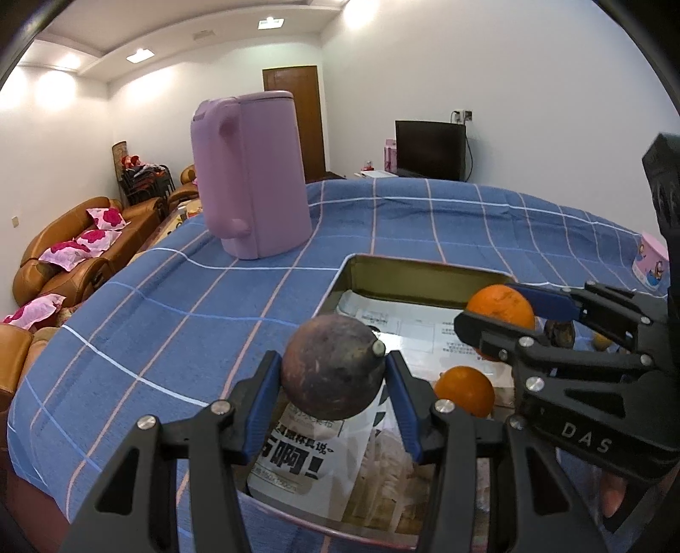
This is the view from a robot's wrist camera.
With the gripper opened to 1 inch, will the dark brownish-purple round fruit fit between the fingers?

Nope

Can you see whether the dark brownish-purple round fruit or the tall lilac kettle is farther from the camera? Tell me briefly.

The more distant is the tall lilac kettle.

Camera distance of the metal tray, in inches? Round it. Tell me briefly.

It's roughly 8 inches from the lens.

